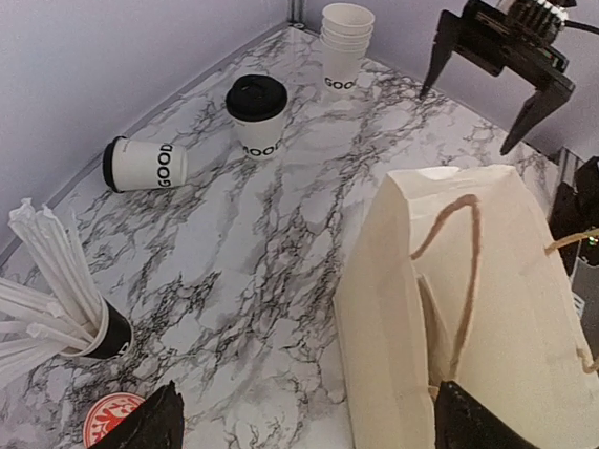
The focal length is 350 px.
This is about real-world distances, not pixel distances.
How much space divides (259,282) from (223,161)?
0.22m

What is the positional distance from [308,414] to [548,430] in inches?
10.83

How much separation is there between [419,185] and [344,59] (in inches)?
17.20

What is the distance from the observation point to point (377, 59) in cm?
77.7

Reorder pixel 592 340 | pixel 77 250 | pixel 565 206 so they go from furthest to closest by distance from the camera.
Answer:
pixel 565 206
pixel 592 340
pixel 77 250

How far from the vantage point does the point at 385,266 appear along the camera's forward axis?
0.786ft

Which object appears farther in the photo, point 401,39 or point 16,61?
point 401,39

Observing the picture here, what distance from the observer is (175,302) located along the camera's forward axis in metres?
0.45

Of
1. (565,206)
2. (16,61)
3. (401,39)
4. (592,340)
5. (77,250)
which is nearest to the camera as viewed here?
(77,250)

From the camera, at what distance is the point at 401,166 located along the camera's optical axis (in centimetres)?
56.7

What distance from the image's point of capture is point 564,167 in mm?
592

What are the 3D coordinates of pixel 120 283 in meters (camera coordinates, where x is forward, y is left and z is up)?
(0.460, 0.257, -0.085)

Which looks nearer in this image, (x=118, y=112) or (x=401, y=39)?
(x=118, y=112)

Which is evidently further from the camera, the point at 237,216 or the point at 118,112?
the point at 118,112

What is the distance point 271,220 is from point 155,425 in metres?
0.44

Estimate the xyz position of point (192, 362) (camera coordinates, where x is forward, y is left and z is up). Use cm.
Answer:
(41.3, 13.6, -17.5)

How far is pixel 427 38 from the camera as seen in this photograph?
2.180 feet

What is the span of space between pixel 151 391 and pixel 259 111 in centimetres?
39.7

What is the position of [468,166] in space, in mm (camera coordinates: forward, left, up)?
(573, -299, 103)

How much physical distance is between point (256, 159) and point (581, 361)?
0.51m

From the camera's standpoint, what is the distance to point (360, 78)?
67.9cm

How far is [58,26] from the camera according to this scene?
382 millimetres

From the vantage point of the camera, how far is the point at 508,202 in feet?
0.79
